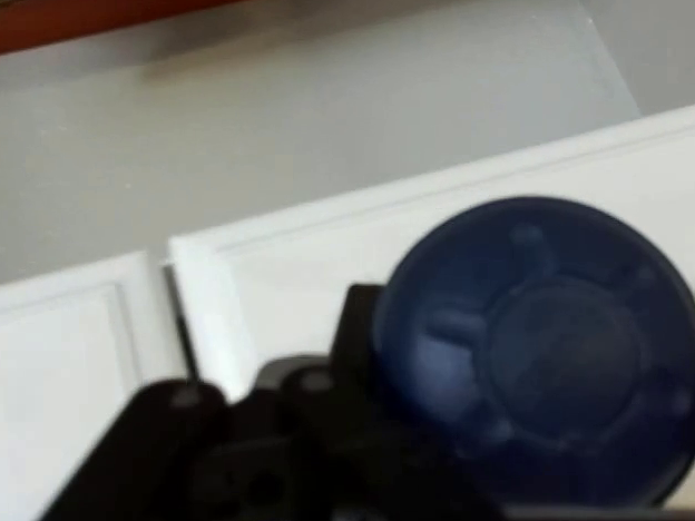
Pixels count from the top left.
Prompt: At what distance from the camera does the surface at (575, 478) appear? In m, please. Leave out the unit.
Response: 0.121

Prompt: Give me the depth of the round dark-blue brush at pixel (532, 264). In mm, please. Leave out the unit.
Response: 132

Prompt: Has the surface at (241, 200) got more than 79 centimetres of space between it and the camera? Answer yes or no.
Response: no

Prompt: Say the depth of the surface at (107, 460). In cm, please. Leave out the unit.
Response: 10.3

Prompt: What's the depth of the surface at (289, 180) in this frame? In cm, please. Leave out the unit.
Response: 61.5

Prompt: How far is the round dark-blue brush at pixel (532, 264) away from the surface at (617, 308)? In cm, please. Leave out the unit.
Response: 1.5

